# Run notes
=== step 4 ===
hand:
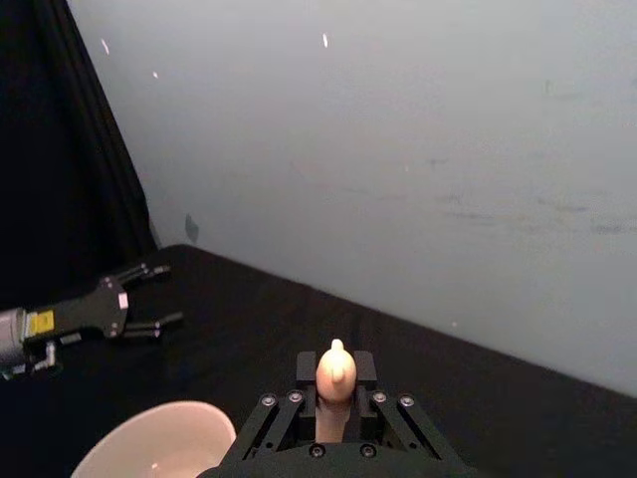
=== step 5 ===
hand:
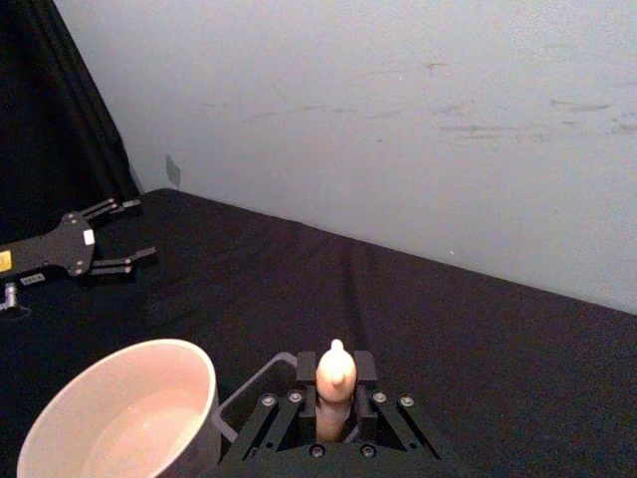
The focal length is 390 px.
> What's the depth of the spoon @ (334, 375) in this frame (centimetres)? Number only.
14.0
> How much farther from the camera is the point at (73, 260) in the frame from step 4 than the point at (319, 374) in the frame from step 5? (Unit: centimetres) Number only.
81.1
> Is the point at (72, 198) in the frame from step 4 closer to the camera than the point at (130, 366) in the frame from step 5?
No.
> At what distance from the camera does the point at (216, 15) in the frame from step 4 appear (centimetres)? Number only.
55.3
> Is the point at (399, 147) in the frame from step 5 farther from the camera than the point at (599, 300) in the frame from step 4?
Yes.
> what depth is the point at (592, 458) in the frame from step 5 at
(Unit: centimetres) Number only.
25.4
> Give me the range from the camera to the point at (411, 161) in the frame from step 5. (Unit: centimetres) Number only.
43.0
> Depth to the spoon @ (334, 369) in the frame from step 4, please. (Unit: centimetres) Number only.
14.2
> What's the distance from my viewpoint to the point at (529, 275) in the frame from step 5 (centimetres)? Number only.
40.3
